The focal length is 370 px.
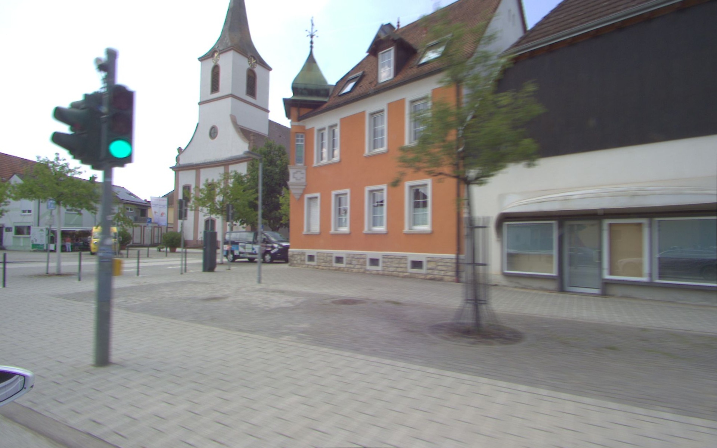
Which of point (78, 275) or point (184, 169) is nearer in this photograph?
point (78, 275)

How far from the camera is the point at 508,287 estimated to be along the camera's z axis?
1188 cm

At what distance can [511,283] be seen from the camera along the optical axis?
1185 centimetres

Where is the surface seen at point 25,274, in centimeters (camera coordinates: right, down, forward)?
(-1348, 170, 1483)

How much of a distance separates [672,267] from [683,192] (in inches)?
70.7

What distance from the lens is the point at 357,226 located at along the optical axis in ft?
54.7

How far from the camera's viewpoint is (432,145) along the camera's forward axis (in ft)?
17.3

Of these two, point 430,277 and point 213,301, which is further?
point 430,277

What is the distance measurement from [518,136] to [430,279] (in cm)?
920

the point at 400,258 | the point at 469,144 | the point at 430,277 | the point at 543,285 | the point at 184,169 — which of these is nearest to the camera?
the point at 469,144

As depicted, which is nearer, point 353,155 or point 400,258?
point 400,258

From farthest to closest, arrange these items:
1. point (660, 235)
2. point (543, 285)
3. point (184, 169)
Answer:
point (184, 169) → point (543, 285) → point (660, 235)

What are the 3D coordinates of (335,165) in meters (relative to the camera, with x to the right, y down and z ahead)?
(-1.14, -3.04, 17.82)

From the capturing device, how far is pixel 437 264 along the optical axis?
13780 mm

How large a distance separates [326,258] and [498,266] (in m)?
8.47

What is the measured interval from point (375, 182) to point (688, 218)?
10.3 metres

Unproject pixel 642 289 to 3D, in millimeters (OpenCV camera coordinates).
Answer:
(7380, 1471, 9549)

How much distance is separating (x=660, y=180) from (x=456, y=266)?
621cm

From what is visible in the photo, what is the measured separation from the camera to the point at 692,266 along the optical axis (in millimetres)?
8822

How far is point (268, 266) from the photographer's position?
19538mm

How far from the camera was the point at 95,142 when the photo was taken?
422 centimetres

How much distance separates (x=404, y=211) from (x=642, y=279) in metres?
7.95

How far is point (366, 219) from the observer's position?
1636 cm
